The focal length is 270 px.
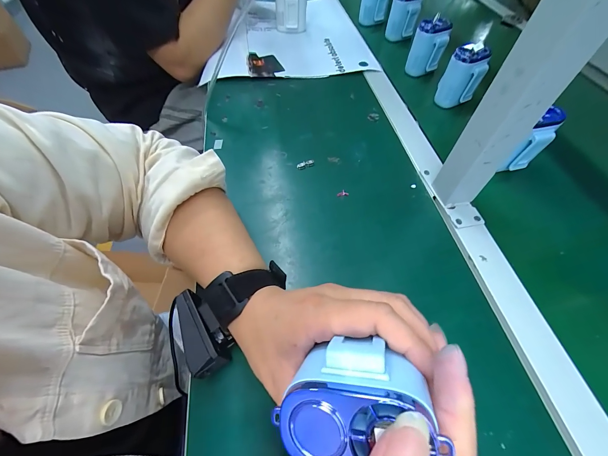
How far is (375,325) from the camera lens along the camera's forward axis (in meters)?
0.146

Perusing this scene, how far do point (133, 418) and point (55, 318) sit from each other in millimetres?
103

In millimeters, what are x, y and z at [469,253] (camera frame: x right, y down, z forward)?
(190, 29, 312)

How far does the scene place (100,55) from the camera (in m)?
0.579

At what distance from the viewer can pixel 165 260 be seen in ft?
0.953

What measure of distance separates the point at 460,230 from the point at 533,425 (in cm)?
18.9

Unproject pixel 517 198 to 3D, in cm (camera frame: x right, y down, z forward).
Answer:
(46.3, -6.3, 58.9)

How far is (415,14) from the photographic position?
1.877ft

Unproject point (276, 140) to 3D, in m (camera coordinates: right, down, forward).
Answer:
(-0.041, -0.132, 0.410)

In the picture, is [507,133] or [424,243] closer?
[507,133]

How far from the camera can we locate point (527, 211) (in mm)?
592

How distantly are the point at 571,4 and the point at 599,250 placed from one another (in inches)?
22.56

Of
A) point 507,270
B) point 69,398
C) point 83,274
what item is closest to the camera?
point 69,398

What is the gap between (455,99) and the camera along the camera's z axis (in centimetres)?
45.9

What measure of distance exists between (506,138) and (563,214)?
456 millimetres

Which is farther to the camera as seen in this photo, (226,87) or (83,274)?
(226,87)

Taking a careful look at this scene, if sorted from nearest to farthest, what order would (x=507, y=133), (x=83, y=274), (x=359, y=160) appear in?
1. (x=83, y=274)
2. (x=507, y=133)
3. (x=359, y=160)

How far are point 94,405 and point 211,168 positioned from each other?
0.643 feet

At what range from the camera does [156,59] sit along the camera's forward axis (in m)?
0.537

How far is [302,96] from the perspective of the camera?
0.484 meters

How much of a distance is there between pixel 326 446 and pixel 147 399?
19.5cm

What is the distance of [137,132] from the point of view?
0.281 meters

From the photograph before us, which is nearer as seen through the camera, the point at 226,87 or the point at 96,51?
the point at 226,87
